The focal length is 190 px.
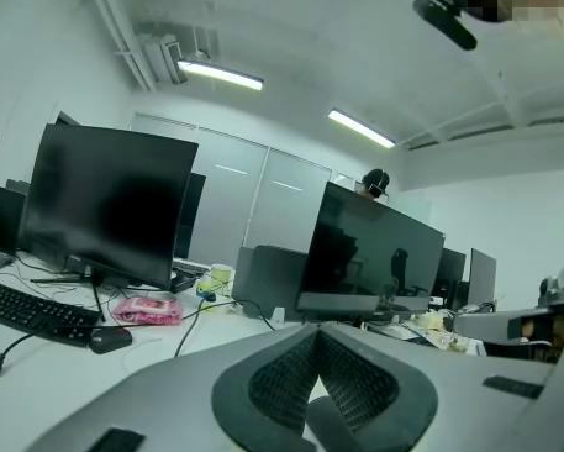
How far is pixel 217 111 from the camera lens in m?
2.770

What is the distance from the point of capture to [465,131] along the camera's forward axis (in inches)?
85.56

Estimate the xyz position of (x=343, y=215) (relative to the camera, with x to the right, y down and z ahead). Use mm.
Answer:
(165, -30, 481)

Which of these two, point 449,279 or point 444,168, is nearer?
point 449,279

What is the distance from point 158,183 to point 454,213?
3.500 metres

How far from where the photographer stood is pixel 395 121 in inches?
113.04

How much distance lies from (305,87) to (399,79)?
1566mm

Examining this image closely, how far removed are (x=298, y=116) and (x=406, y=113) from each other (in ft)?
6.059

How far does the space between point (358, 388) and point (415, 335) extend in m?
0.789

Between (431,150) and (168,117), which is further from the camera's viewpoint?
(431,150)

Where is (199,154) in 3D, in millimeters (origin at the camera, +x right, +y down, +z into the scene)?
(-1281, -1083, 2731)

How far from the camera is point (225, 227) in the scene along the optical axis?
283.5 cm

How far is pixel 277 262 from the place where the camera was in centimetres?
58.8

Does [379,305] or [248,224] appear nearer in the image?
[379,305]

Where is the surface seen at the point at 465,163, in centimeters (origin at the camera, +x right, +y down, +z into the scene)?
(301.7, -112.3, 214.8)

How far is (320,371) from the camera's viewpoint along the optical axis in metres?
0.092

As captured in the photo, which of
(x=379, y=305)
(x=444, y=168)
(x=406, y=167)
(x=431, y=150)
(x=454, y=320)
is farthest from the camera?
(x=406, y=167)

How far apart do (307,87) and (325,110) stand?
53.9 cm

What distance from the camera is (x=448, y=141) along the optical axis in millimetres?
2558

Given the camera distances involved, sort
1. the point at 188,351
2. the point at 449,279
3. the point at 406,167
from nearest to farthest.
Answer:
the point at 188,351 → the point at 449,279 → the point at 406,167

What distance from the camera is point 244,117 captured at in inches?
112.73

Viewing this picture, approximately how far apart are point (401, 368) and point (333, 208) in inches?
17.56

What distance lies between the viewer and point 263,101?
290.4cm
